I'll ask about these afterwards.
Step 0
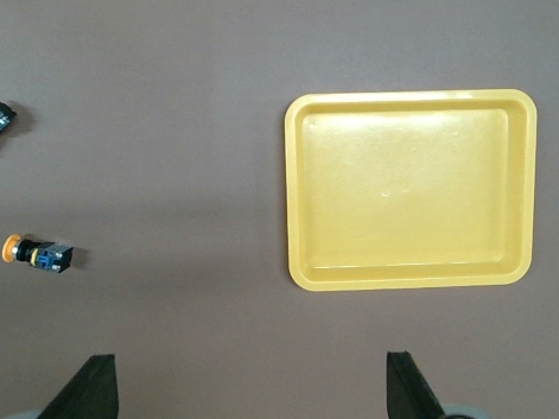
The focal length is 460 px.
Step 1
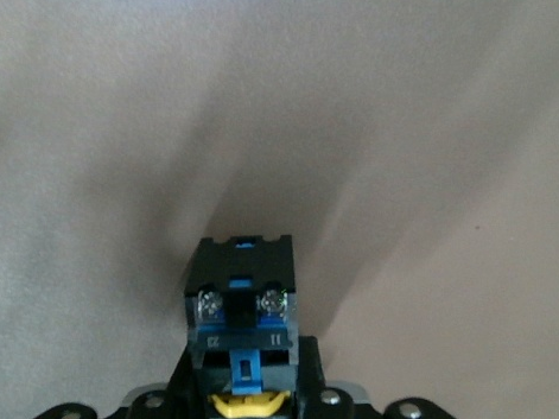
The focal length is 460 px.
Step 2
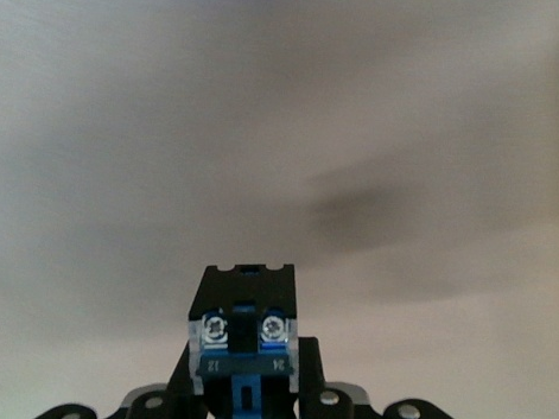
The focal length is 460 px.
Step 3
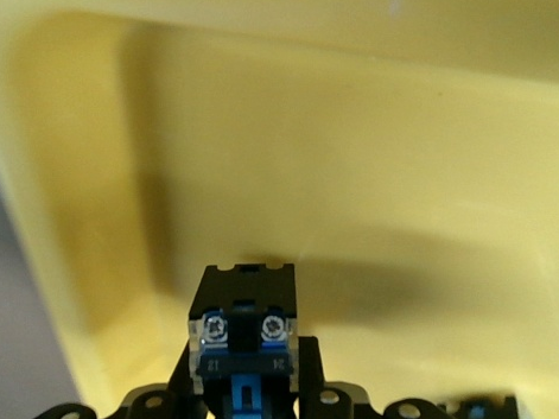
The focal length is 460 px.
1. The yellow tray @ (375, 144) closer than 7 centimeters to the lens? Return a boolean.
false
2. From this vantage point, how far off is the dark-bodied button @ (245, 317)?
13 centimeters
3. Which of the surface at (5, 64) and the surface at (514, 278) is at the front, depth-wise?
the surface at (5, 64)
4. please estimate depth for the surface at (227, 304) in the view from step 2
13 centimeters
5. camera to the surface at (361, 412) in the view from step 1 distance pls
12 centimeters
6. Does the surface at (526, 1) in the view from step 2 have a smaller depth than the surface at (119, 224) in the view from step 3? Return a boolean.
true
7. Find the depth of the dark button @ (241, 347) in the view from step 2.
12 centimeters
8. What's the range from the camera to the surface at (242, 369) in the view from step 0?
67 centimeters
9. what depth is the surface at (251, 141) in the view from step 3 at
13 centimeters
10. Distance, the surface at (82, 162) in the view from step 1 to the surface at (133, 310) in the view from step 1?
5 centimeters
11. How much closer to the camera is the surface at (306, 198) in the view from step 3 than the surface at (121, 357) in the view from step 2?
15 centimeters
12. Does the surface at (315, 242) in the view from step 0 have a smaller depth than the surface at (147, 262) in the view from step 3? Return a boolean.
false
